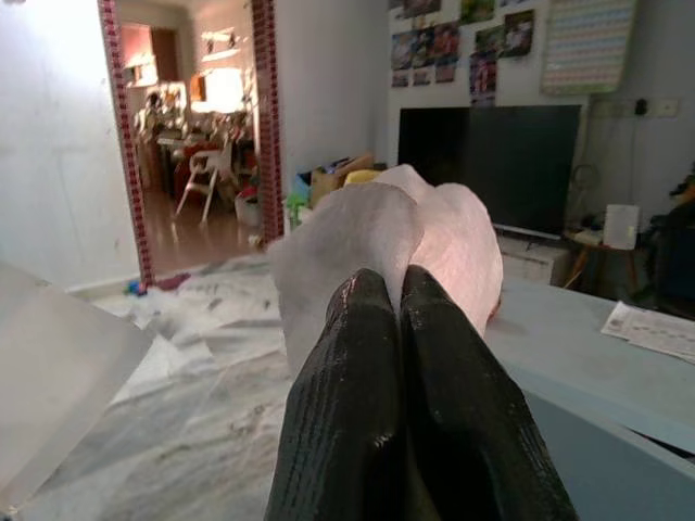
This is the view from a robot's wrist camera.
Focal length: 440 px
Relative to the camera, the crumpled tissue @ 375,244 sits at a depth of 10.0 cm.
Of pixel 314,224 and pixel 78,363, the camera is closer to pixel 314,224.
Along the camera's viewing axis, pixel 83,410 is 18.5 cm out.
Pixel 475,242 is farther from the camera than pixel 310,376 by 6.9 cm.
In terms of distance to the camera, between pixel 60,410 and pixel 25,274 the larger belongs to pixel 25,274.
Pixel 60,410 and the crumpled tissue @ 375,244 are 16.2 cm apart.
